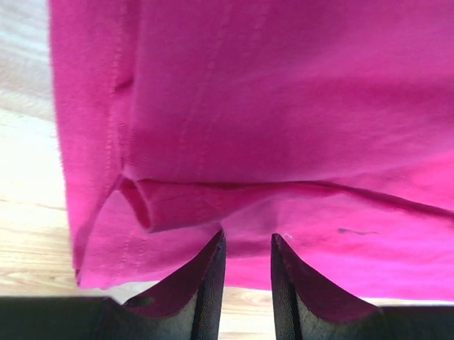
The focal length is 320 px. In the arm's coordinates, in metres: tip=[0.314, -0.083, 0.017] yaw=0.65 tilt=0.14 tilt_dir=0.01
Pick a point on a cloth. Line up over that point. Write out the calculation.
Cloth: pixel (332, 125)
Where the gripper would land: (247, 237)
Gap right in the image ≈ 0.024 m
Gap up in the image ≈ 0.071 m
Image right, in the arm's axes = (cos(yaw), sin(yaw)) = (cos(0.65), sin(0.65)) = (0.796, 0.605)
Image up, in the arm's axes = (-sin(yaw), cos(yaw)) = (-0.605, 0.796)
Move = gap right × image right + gap up × image up = 0.024 × (0.796, 0.605) + 0.071 × (-0.605, 0.796) = (-0.024, 0.071) m
New position = tip + move = (0.314, -0.083) + (-0.024, 0.071) = (0.290, -0.012) m
Distance to move = √((-0.024)² + 0.071²) = 0.075 m
Lined up to begin with (within 0.02 m)? 0.075 ≥ 0.02, so no
